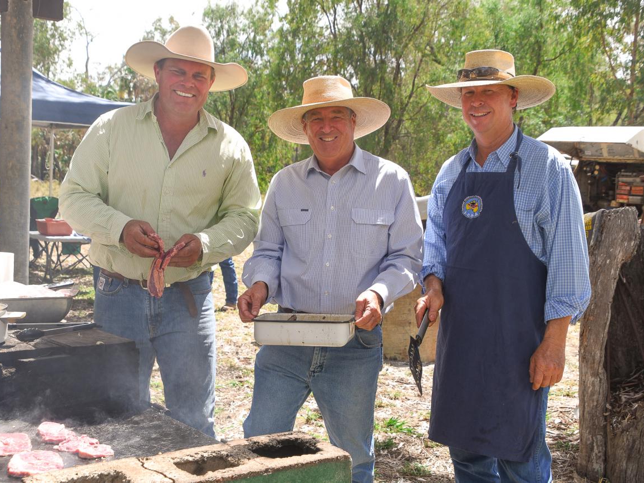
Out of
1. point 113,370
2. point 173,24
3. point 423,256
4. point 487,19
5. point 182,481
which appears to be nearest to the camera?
point 182,481

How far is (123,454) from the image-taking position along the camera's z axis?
2047mm

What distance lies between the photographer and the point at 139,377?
2.93 meters

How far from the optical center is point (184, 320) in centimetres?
294

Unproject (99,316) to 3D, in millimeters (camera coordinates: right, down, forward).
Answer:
(-1033, 351, 2983)

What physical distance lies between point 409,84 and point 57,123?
10.2 metres

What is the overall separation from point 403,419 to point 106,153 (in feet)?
9.96

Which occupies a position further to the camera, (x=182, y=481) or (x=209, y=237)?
(x=209, y=237)

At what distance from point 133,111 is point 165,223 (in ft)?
1.88

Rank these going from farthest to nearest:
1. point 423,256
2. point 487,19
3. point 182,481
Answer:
point 487,19
point 423,256
point 182,481

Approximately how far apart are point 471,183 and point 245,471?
1.68 metres

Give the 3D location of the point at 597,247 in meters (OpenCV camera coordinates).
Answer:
(1.49, 0.03, 3.52)

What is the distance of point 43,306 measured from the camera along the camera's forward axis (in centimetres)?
292

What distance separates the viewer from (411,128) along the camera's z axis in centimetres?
1702

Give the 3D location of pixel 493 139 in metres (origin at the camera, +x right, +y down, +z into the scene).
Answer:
(0.74, -0.44, 2.79)

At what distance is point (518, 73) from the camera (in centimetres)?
1696

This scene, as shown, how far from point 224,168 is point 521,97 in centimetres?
149

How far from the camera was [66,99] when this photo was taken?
8.53 m

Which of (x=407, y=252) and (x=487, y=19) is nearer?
(x=407, y=252)

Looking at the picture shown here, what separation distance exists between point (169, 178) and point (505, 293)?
1538mm

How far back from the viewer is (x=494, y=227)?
265cm

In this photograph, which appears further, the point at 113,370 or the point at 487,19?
the point at 487,19

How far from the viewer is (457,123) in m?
17.3
